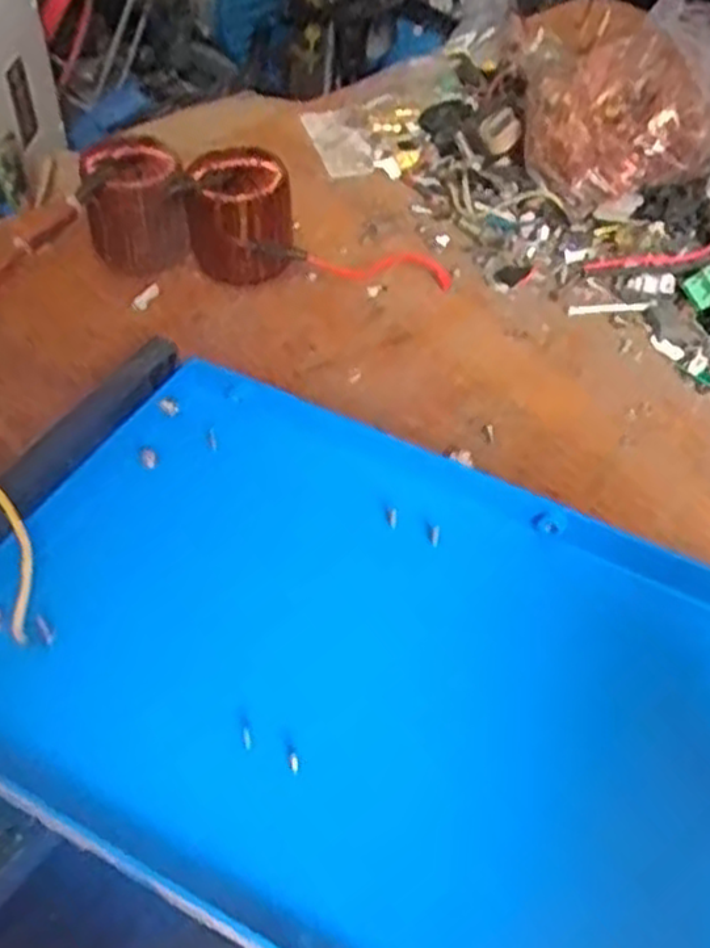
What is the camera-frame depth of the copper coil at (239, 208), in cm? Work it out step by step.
Opposite edges: (241, 146), (240, 286)
Actual size across the line of sight: about 8.7 cm
Size in pixels = sqrt((241 - 240)^2 + (286 - 146)^2) = 140 px
Focal length: about 910 px
Distance from the camera = focal length * actual size / size in pixels = 910 * 8.7 / 140 = 56.5 cm
